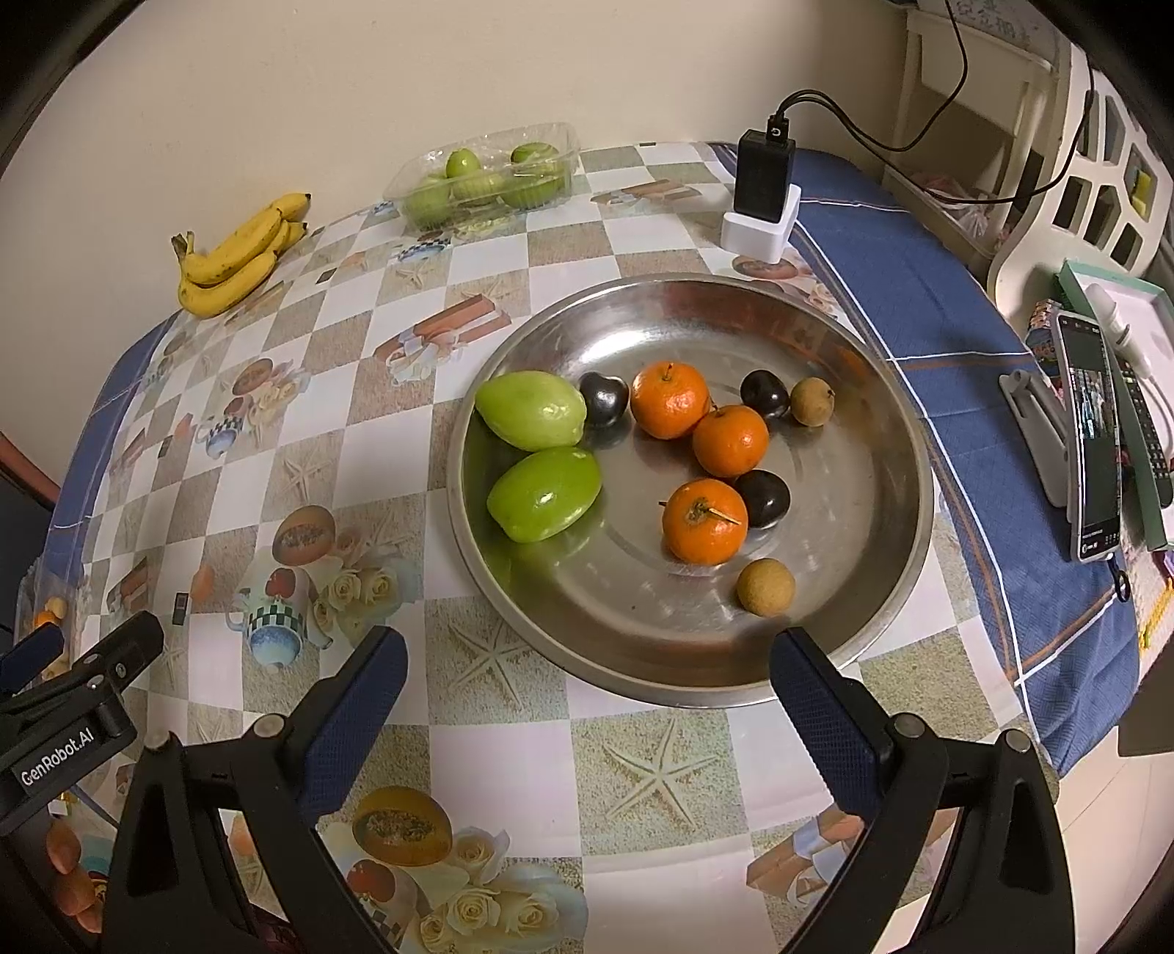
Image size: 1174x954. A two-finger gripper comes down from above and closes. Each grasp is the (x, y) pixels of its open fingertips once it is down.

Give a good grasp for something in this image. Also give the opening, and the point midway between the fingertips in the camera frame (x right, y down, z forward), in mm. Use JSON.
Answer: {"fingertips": [[716, 615], [803, 571]], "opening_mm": 46, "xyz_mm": [77, 38, 183]}

